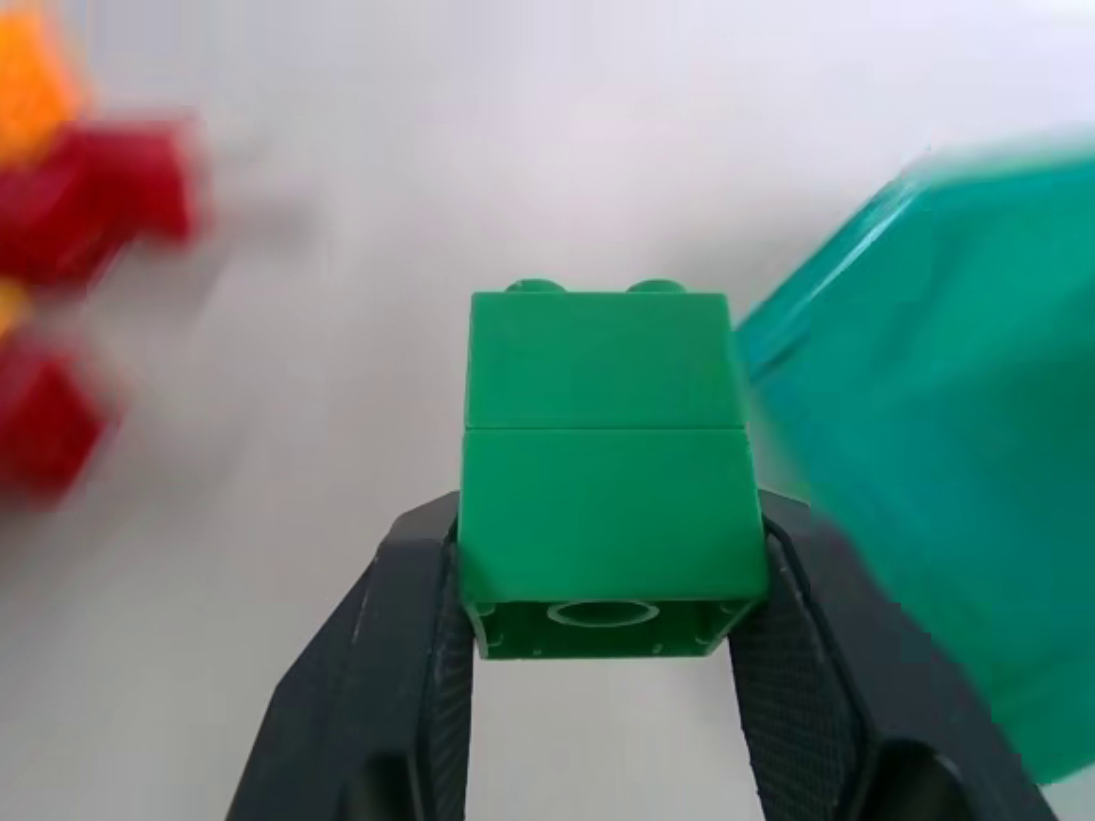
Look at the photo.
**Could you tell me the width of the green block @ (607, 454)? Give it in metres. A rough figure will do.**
About 0.03m, judging by the image.

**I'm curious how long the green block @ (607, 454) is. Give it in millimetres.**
It's 47mm long.

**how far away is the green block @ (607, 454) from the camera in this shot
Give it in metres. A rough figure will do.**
Estimated at 0.08m.

